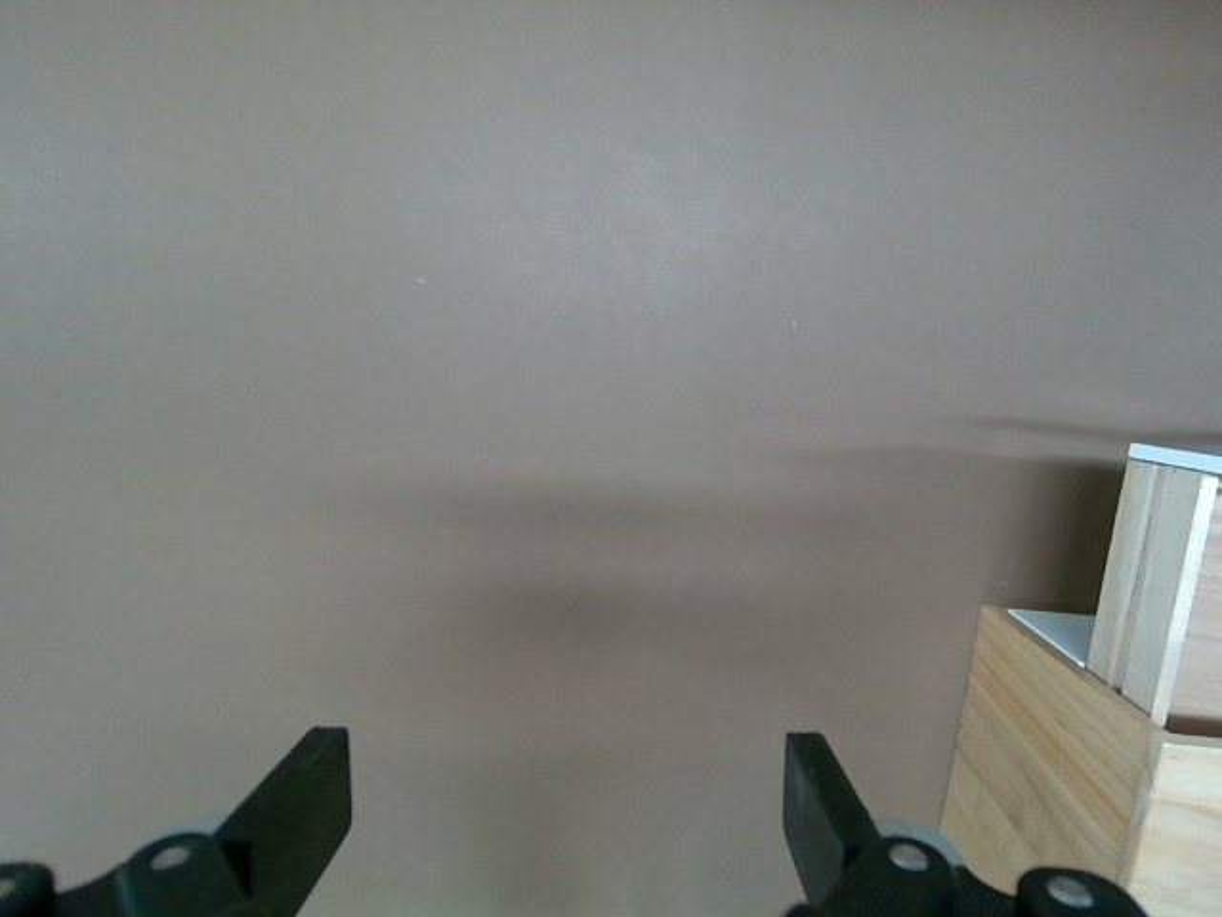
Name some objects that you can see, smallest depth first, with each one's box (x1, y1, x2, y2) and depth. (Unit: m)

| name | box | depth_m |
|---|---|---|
| light wooden box | [1088, 445, 1222, 734] | 0.418 |
| light wooden box | [941, 608, 1222, 917] | 0.481 |

